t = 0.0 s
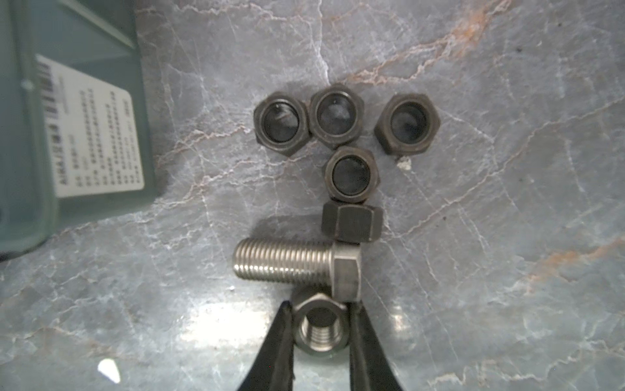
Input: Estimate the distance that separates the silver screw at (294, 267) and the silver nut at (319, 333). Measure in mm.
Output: It comes to 31 mm.
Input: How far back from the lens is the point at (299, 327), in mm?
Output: I'd say 87 mm.
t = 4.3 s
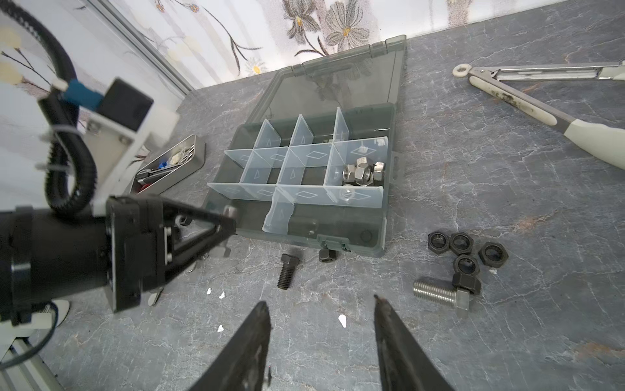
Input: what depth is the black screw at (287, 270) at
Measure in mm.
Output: About 291 mm from the camera.
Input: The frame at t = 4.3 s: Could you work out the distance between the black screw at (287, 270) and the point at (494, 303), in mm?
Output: It comes to 223 mm.
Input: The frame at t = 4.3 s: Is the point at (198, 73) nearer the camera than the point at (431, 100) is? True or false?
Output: False.
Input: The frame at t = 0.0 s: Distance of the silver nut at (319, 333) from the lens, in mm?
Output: 91 mm, roughly.
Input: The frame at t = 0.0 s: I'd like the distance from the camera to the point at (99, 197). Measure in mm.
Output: 69 mm or so.
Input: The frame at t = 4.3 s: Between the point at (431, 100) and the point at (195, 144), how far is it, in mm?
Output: ~498 mm
